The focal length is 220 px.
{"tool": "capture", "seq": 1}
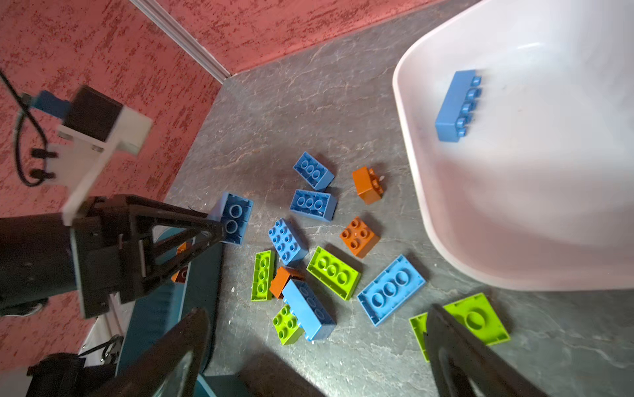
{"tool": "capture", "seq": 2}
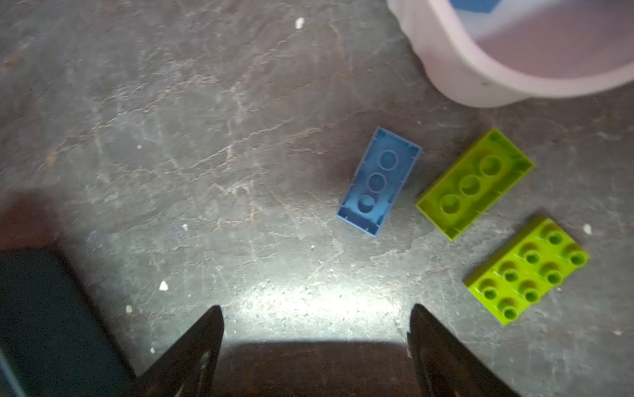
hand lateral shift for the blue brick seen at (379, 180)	4.7 centimetres right
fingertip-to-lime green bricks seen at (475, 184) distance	12.8 centimetres
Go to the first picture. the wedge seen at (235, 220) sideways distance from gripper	8.2 centimetres left
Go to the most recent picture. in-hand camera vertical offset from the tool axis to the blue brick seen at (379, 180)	2.5 centimetres up
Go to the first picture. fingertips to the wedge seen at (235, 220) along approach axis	14.2 centimetres
